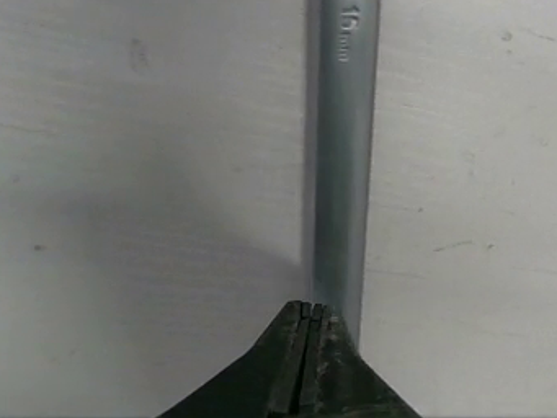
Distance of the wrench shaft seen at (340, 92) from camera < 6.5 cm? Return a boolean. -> False
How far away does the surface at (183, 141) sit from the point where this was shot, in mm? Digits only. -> 145
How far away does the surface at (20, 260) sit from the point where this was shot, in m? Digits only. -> 0.155
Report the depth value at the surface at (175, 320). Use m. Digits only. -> 0.166
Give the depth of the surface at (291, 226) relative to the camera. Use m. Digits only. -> 0.157
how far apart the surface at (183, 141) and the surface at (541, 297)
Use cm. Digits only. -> 10.7
